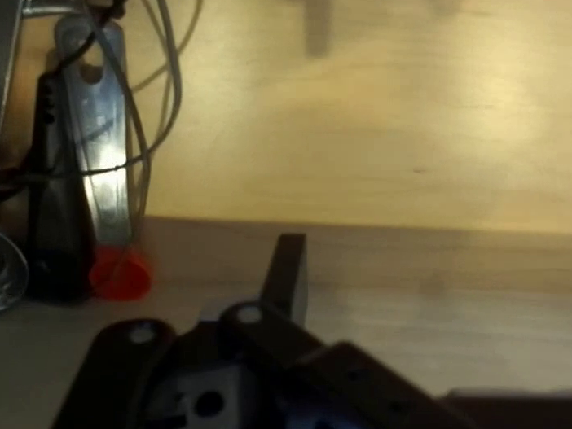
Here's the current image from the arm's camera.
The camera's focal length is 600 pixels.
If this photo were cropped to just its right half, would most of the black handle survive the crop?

no

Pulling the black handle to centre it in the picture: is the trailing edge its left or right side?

left

